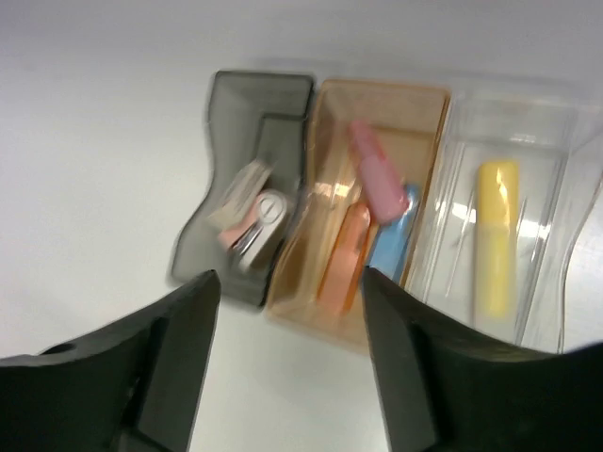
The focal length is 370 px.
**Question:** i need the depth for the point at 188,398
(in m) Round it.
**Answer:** I'd estimate 0.11 metres.

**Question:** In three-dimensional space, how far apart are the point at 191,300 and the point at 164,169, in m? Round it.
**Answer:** The distance is about 0.27 metres.

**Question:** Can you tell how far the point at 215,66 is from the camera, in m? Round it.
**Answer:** Around 0.34 metres.

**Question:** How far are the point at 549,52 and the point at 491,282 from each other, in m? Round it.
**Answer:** 0.16 metres

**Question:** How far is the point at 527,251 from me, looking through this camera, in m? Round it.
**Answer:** Estimated at 0.24 metres.

